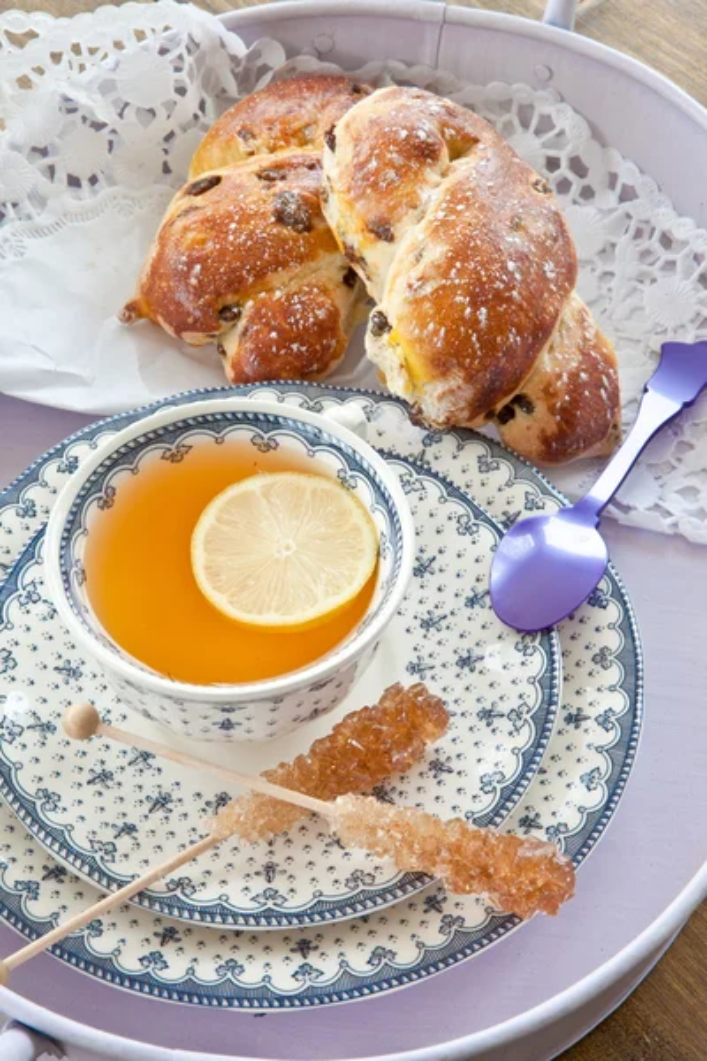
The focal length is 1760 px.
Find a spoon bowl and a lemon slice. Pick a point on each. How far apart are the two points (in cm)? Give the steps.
Spoon bowl: at (547, 570), depth ≈ 50.9 cm
Lemon slice: at (283, 549), depth ≈ 49.3 cm
Offset across the image ≈ 7.6 cm
Depth offset = 50.9 − 49.3 = 1.6 cm
Distance = √(offset across the image² + depth offset²) = √(7.6² + 1.6²) = 7.8 cm
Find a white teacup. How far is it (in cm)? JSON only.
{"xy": [260, 432], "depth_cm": 49.8}
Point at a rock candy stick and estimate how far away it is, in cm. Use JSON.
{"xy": [460, 854], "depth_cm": 44.5}
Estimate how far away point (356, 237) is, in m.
0.56
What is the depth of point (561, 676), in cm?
48.5
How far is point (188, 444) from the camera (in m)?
0.50
